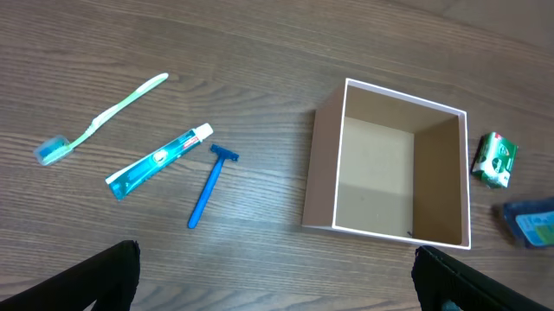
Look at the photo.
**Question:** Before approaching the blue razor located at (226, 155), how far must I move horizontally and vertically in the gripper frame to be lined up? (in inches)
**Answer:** left by 2.8, down by 3.8

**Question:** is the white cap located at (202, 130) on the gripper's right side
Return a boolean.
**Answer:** false

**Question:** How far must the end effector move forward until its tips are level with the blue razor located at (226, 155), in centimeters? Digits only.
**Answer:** 27.8

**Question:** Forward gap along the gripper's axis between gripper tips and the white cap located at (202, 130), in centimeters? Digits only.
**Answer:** 28.3

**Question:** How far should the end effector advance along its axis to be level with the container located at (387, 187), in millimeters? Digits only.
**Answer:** 311

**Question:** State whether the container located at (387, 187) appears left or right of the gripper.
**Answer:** right

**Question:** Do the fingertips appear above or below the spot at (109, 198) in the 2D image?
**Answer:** below

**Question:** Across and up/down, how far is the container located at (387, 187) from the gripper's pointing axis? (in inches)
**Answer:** right by 6.9, down by 6.7

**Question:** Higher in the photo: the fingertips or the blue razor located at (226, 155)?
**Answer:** the blue razor located at (226, 155)

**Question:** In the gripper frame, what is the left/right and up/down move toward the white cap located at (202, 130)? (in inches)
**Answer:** left by 4.0, down by 2.5

